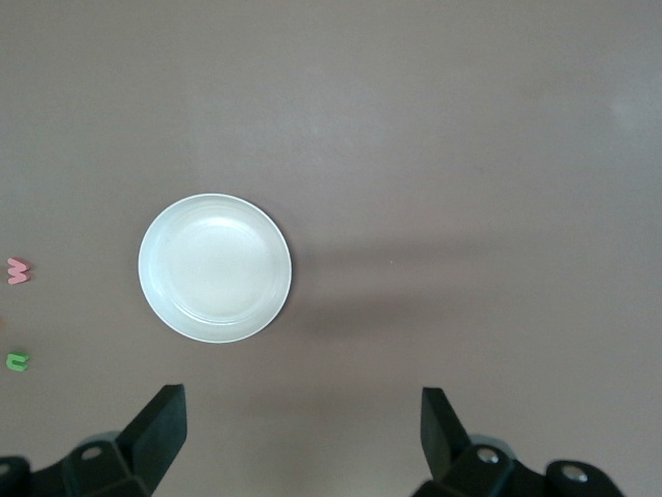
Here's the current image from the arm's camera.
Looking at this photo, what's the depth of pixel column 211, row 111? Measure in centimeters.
Around 51.1 cm
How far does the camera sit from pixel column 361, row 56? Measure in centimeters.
Around 50.0 cm
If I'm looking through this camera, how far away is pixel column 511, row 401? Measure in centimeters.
Around 56.4 cm
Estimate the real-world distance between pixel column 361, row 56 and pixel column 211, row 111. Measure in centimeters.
Around 20.3 cm
